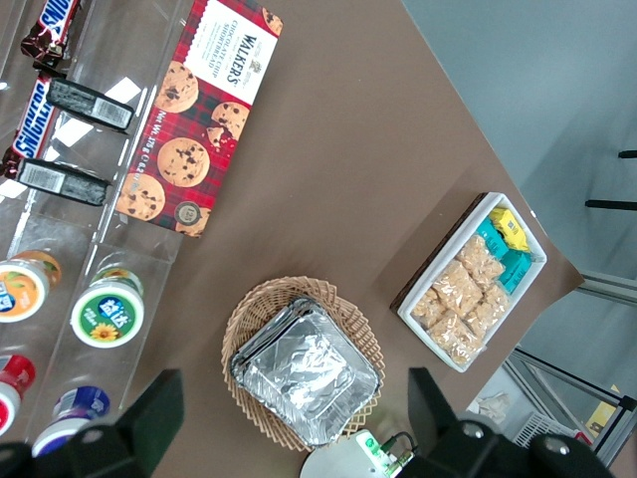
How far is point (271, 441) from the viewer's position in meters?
0.660

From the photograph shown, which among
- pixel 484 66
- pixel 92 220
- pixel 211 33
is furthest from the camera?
pixel 484 66

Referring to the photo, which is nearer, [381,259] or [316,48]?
[316,48]

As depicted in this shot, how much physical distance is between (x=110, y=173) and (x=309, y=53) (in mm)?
311

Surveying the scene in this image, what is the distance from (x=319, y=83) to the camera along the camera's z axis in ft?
1.896

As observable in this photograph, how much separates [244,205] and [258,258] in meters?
0.083

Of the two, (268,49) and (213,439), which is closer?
(268,49)

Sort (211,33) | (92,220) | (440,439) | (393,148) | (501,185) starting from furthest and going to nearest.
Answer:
(501,185) → (393,148) → (92,220) → (211,33) → (440,439)

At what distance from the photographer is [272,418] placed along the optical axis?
604 mm

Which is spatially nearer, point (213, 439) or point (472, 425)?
point (472, 425)

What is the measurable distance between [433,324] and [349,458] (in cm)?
26.5

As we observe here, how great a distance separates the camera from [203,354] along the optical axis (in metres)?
0.588

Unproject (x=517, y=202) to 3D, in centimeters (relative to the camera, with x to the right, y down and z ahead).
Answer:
(39.3, -6.8, 80.8)

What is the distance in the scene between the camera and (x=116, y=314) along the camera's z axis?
329mm

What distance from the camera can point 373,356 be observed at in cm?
65.4

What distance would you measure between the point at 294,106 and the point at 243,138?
9.0 centimetres

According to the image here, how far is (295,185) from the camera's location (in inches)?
23.44

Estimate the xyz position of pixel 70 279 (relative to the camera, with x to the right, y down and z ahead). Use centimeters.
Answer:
(-31.4, 5.4, 48.8)

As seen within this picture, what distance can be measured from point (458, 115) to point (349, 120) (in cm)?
22.0

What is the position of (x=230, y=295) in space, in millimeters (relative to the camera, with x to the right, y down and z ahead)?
(-141, 89, 587)

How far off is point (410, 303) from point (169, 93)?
0.489 meters

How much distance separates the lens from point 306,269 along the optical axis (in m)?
0.629

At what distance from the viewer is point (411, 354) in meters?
0.756
